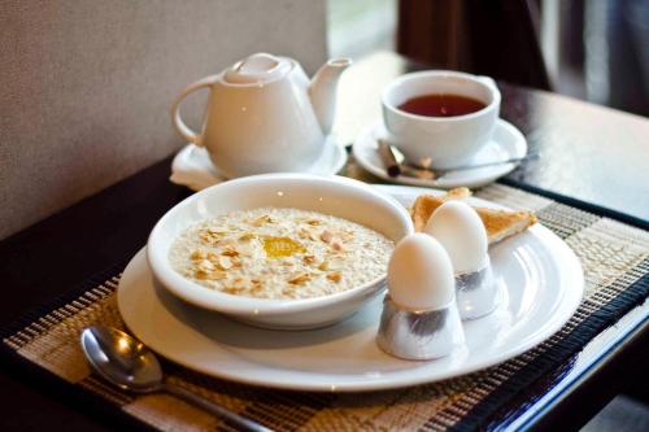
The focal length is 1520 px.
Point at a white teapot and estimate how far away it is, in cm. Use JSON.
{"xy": [265, 114], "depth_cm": 122.7}
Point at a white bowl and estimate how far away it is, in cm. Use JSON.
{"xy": [279, 197], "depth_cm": 114.7}
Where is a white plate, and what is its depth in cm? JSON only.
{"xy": [351, 339], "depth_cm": 103.4}
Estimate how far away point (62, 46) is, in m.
1.240
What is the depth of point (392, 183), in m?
1.267
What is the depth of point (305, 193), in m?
1.147
